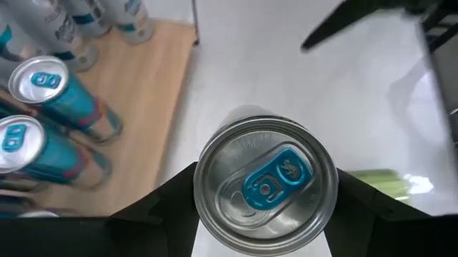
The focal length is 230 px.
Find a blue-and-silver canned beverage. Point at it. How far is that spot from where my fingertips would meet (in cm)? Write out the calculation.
Where the fingertips would meet: at (252, 171), depth ≈ 11.0 cm
Blue-and-silver canned beverage: at (45, 86), depth ≈ 21.1 cm
Forward = object depth - fingertip depth = 21.1 - 11.0 = 10.1 cm
Right of the fingertips ≈ -18.1 cm
Down from the fingertips ≈ -6.1 cm
Distance = √(forward² + right² + down²) = √(10.1² + (-18.1)² + (-6.1)²) = 21.6 cm
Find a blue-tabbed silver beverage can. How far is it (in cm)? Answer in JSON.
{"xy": [86, 11], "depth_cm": 34.6}
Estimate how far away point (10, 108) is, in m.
0.236
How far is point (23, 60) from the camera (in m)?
0.243
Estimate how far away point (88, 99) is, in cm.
24.8
